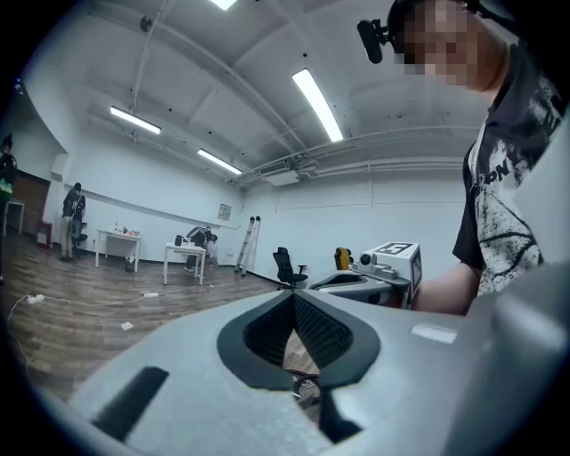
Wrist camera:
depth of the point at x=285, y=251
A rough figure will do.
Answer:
3.5m
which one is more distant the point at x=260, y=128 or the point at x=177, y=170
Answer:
The point at x=177, y=170
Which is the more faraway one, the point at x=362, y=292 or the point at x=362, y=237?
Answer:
The point at x=362, y=237
